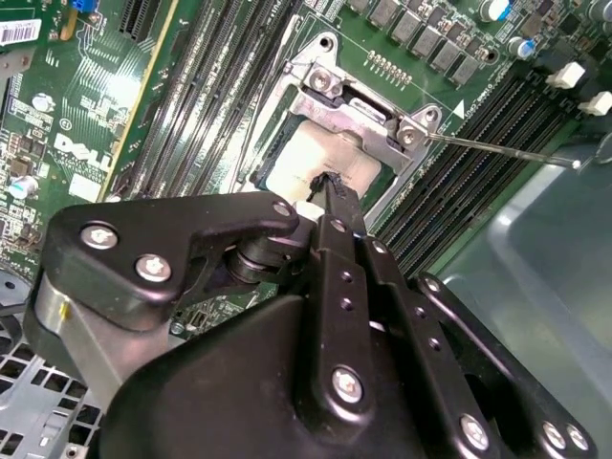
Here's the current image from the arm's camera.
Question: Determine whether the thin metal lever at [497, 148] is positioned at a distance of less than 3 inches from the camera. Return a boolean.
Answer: False

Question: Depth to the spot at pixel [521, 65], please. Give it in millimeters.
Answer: It's 156 millimeters away.

